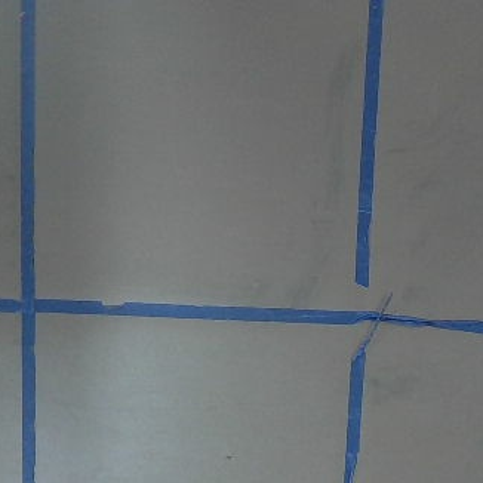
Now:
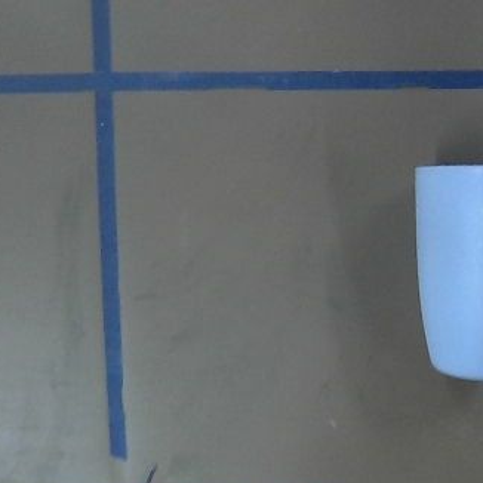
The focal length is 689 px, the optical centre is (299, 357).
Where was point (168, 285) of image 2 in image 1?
[415, 142]
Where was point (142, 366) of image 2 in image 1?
[388, 209]
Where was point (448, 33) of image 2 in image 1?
out of view
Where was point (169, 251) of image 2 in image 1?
[419, 113]
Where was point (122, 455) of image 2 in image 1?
[364, 283]
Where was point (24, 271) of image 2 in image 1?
[300, 125]
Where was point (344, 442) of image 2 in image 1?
out of view
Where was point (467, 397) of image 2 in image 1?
out of view
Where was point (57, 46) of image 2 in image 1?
out of view
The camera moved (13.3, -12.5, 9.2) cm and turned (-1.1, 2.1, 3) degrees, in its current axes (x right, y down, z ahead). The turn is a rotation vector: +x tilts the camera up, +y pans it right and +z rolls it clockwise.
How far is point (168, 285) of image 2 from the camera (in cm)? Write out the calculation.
In image 1: (415, 142)
Lens distortion: small
Without the rotation = (415, 142) rotated by (1.1, -2.1, -3) degrees = (378, 123)
Shift in x = 378 − 168 = 210 px
Pixels from centre = 378 − 299 = 79 px
Depth = (focal length × move right − pixels from centre × move ahead) ÷ shift = (689 × 13.3 − 79 × 9.2) ÷ 210 = (9163.7 − 726.8) ÷ 210 = 8436.9 ÷ 210 = 40.2 cm
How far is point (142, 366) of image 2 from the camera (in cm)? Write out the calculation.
In image 1: (388, 209)
Lens distortion: small
Without the rotation = (388, 209) rotated by (1.1, -2.1, -3) degrees = (355, 192)
Shift in x = 355 − 142 = 213 px
Pixels from centre = 355 − 299 = 56 px
Depth = (focal length × move right − pixels from centre × move ahead) ÷ shift = (689 × 13.3 − 56 × 9.2) ÷ 213 = (9163.7 − 515.2) ÷ 213 = 8648.5 ÷ 213 = 40.6 cm
